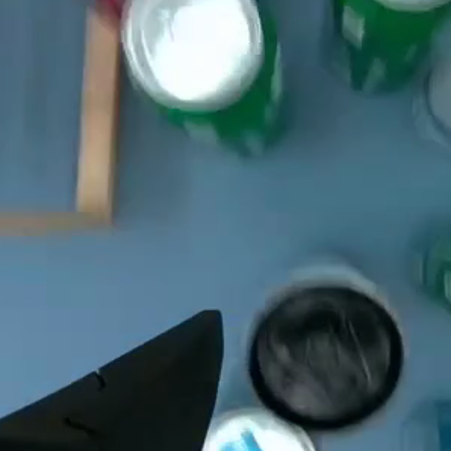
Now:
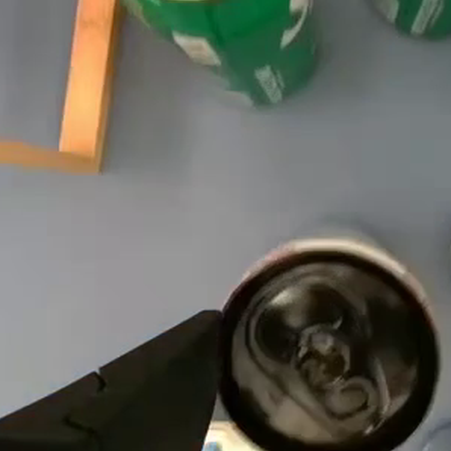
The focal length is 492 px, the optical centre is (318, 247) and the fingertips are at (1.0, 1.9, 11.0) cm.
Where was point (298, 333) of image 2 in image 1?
[302, 343]
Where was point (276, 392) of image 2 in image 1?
[290, 381]
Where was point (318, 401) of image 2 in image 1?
[320, 385]
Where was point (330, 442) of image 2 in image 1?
[332, 414]
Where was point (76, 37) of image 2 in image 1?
[85, 115]
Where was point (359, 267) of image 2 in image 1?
[343, 293]
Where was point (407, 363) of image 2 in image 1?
[382, 355]
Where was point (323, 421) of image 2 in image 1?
[324, 398]
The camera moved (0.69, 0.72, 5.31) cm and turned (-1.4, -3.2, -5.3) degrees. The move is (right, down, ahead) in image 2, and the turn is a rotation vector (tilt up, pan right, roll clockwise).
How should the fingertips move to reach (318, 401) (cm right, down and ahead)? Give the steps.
Match in image 1: (320, 385)
Lens distortion: small
Corrected for the turn = (320, 385) rotated by (1.4, 3.2, 5.3) degrees = (335, 373)
Disparity in y = 373 - 401 = -28 px
Pixels from centre = 373 - 247 = 126 px
Depth = (focal length × move down - pixels from centre × move ahead) / disparity = (492 × 0.72 - 126 × 5.31) / (-28) = (354.24 - 669.06) / (-28) = -314.82 / (-28) = 11.2 cm
Right of the camera = (x - centre x) × depth / focal length = (318 - 318) × 11.2 / 492 = 0.0 cm
Down from the camera = (y - centre y) × depth / focal length = (401 - 247) × 11.2 / 492 = 3.5 cm
From the fingertips = (right, down, depth) - fingertips = (0.0, 3.5, 11.2) - (1.0, 1.9, 11.0) = (-1.0, 1.6, 0.2) cm
Between the fingers? maybe
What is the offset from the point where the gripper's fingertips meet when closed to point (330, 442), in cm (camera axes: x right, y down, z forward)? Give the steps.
Match in image 1: (332, 414)
Lens distortion: small
Corrected for the turn = (332, 414) rotated by (1.4, 3.2, 5.3) degrees = (344, 403)
Disparity in y = 403 - 442 = -39 px
Pixels from centre = 403 - 247 = 156 px
Depth = (focal length × move down - pixels from centre × move ahead) / disparity = (492 × 0.72 - 156 × 5.31) / (-39) = (354.24 - 828.36) / (-39) = -474.12 / (-39) = 12.2 cm
Right of the camera = (x - centre x) × depth / focal length = (330 - 318) × 12.2 / 492 = 0.3 cm
Down from the camera = (y - centre y) × depth / focal length = (442 - 247) × 12.2 / 492 = 4.8 cm
From the fingertips = (right, down, depth) - fingertips = (0.3, 4.8, 12.2) - (1.0, 1.9, 11.0) = (-0.7, 2.9, 1.2) cm
Between the fingers? no
